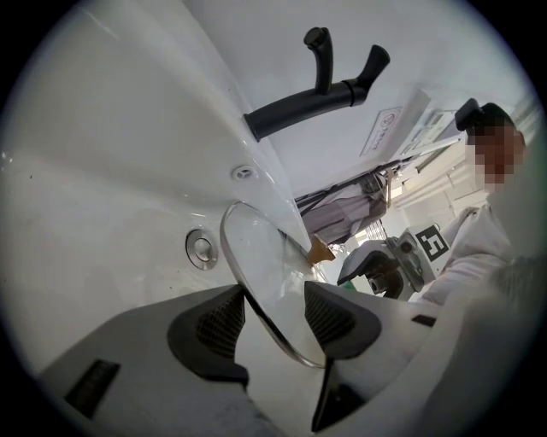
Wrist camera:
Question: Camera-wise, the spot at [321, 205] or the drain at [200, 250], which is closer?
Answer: The drain at [200, 250] is nearer the lens.

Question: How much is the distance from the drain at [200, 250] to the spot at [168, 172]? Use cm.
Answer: Estimated: 11.1 centimeters.

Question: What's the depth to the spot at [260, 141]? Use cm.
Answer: The camera is 19.2 centimeters from the spot at [260, 141].

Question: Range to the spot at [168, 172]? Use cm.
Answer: Roughly 10.3 centimeters.

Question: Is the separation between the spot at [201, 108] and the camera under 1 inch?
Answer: No.

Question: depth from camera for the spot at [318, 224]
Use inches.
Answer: It's roughly 33.0 inches from the lens.

